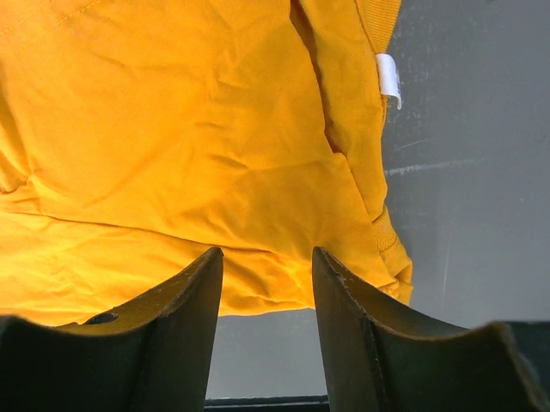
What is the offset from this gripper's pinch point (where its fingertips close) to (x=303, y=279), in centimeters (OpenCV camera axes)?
(2.0, 1.9, 3.8)

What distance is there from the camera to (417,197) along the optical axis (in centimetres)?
17.0

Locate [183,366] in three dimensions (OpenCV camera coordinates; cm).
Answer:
(-2.2, 3.9, 8.2)

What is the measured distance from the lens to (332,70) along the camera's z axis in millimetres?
125

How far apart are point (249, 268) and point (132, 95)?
0.342ft

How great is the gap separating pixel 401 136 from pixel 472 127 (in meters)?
0.03

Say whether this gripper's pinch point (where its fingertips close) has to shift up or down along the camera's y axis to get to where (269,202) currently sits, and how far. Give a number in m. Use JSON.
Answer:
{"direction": "up", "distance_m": 0.023}

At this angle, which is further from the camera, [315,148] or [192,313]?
[315,148]

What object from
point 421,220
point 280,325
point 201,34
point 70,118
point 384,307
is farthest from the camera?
point 280,325

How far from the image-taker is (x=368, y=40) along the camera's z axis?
11.8 centimetres

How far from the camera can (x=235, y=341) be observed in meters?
0.23

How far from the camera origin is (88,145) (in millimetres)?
159

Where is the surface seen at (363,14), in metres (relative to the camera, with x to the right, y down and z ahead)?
(0.032, -0.071, 0.121)

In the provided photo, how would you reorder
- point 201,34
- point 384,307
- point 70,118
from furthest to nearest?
point 70,118 > point 201,34 > point 384,307

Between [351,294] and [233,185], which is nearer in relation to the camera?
[351,294]

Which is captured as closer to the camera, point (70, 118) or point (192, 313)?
point (192, 313)

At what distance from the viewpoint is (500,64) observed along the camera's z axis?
138mm

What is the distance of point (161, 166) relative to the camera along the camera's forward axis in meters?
0.16

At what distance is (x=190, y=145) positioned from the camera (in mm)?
155

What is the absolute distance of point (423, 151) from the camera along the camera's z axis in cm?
15.9

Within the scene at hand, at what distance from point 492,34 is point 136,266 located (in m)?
0.21

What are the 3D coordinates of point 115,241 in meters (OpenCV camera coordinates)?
(-0.088, 0.018, 0.186)

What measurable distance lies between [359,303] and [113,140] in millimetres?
134

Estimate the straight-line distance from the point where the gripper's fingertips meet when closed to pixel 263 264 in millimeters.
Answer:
39

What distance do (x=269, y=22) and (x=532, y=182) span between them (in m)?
0.14

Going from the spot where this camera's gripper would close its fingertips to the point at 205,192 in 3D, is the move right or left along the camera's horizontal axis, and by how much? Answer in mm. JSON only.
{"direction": "left", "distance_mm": 31}

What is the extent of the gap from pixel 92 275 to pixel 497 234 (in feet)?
0.76
